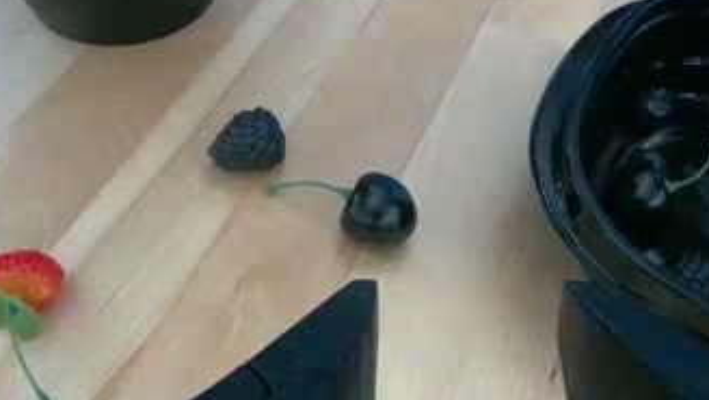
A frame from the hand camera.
<question>Is the gripper lined up with the dark cherry at (379, 204) to within 15 millimetres? Return a boolean.</question>
<answer>False</answer>
<question>From the fingertips, how far forward (along the gripper axis) is the dark cherry at (379, 204)?</question>
<answer>Approximately 122 millimetres.</answer>
<question>need to line the fingers up with the blackberry at (249, 139), which way, left or right?</question>
<answer>Left for the blackberry at (249, 139).</answer>
<question>Can you see if the strawberry at (18, 284) is left of the fingertips? Return a boolean.</question>
<answer>True</answer>
<question>distance from camera to the blackberry at (249, 139)?</question>
<answer>Roughly 248 millimetres from the viewpoint.</answer>
